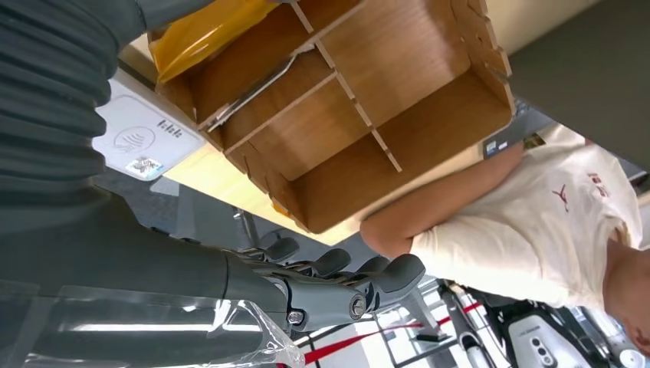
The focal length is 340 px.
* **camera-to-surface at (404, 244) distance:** 673 mm
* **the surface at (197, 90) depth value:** 251 mm
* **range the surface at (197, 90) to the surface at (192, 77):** 15 mm
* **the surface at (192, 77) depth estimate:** 258 mm
